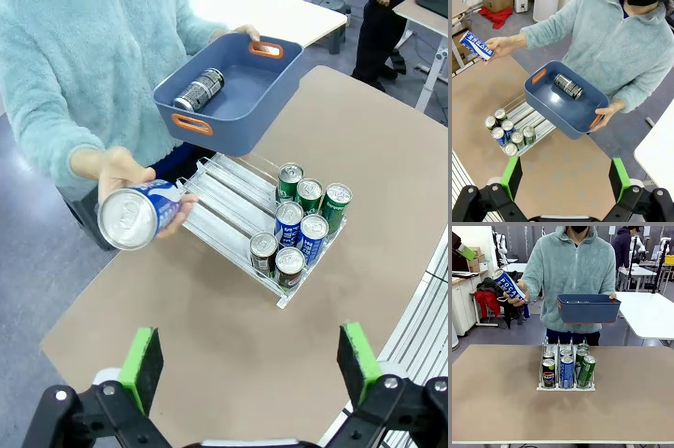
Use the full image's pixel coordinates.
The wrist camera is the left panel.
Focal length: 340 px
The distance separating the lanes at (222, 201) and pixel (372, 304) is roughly 41.8 centimetres.
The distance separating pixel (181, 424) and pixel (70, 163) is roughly 51.7 centimetres.
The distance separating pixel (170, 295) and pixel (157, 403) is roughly 23.3 centimetres.
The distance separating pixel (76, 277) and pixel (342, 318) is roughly 154.2 centimetres.
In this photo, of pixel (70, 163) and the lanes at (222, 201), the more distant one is the lanes at (222, 201).
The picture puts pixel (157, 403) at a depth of 60.0 centimetres.
